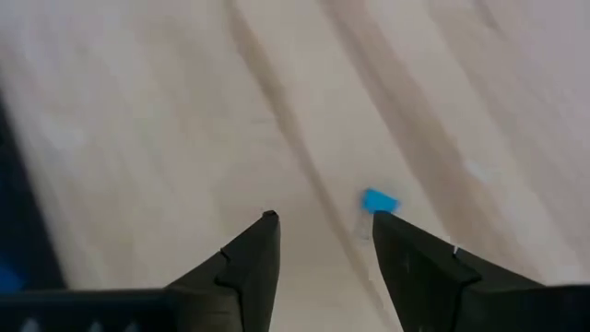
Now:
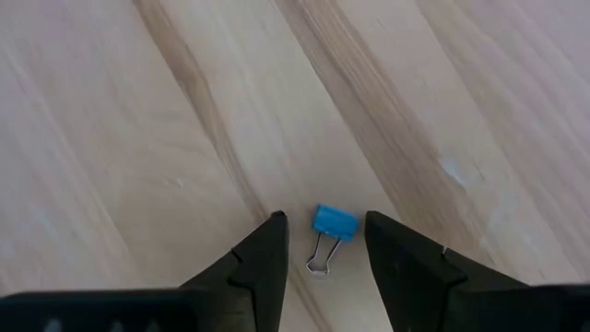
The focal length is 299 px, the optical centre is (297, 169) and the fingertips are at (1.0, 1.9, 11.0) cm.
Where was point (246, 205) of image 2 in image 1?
[312, 187]
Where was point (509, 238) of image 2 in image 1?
[518, 223]
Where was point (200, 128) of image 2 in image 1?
[280, 131]
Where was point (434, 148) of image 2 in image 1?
[456, 150]
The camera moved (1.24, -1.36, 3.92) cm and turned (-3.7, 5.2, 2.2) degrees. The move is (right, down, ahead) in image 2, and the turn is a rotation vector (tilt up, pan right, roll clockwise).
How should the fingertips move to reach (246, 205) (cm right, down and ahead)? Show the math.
Same point in image 1: (312, 187)
Lens distortion: small
With the camera's turn undone = (312, 187) rotated by (3.7, -5.2, -2.2) degrees = (285, 168)
Parallax in x = 285 − 246 = 39 px
Pixels from centre = 285 − 297 = -12 px
Depth = (focal length × move right − pixels from centre × move ahead) ÷ parallax = (299 × 1.24 − (-12) × 3.92) ÷ 39 = (370.76 − (-47.04)) ÷ 39 = 417.8 ÷ 39 = 10.7 cm
Right of the camera = (x − centre x) × depth ÷ focal length = (246 − 297) × 10.7 ÷ 299 = -1.8 cm
Down from the camera = (y − centre y) × depth ÷ focal length = (205 − 169) × 10.7 ÷ 299 = 1.3 cm
Offset = (right, down, depth) − fingertips = (-1.8, 1.3, 10.7) − (1.0, 1.9, 11.0) = (-2.8, -0.6, -0.3) cm
If I closed now, would that point be between the fingertips? maybe
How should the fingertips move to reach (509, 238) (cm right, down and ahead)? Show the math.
Same point in image 1: (518, 223)
Lens distortion: small
With the camera's turn undone = (518, 223) rotated by (3.7, -5.2, -2.2) degrees = (478, 193)
Parallax in y = 193 − 238 = -45 px
Pixels from centre = 193 − 169 = 24 px
Depth = (focal length × move down − pixels from centre × move ahead) ÷ parallax = (299 × (-1.36) − 24 × 3.92) ÷ (-45) = (-406.64 − 94.08) ÷ (-45) = -500.72 ÷ (-45) = 11.1 cm
Right of the camera = (x − centre x) × depth ÷ focal length = (509 − 297) × 11.1 ÷ 299 = 7.9 cm
Down from the camera = (y − centre y) × depth ÷ focal length = (238 − 169) × 11.1 ÷ 299 = 2.6 cm
Offset = (right, down, depth) − fingertips = (7.9, 2.6, 11.1) − (1.0, 1.9, 11.0) = (6.9, 0.7, 0.1) cm
If I closed now, would that point be between the fingertips? no
